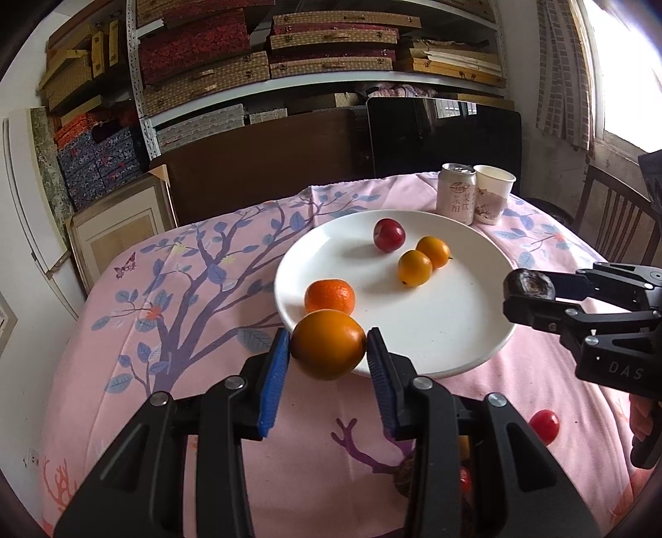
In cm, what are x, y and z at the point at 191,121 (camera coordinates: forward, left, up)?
(80.8, 56.1, 62.6)

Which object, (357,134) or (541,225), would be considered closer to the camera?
(541,225)

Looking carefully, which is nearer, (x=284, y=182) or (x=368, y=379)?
(x=368, y=379)

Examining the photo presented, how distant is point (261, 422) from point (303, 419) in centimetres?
12.1

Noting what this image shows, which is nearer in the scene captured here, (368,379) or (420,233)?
(368,379)

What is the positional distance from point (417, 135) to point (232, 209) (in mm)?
843

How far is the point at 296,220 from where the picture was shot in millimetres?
407

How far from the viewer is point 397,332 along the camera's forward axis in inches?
8.62

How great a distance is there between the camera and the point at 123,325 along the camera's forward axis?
0.260 m

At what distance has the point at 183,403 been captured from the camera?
0.069 meters

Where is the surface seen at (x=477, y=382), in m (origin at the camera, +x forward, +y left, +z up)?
(0.170, -0.124, -0.091)

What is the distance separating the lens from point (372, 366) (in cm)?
10.3

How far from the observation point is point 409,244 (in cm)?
31.9

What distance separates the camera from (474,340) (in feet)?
0.629

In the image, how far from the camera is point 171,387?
192 mm

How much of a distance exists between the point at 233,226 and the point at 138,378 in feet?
0.959

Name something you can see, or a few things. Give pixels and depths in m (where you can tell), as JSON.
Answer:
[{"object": "wooden chair", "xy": [612, 222]}, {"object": "round orange fruit", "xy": [327, 351], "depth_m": 0.110}, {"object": "white plate", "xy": [456, 330], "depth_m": 0.209}]

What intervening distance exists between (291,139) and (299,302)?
34.91 inches
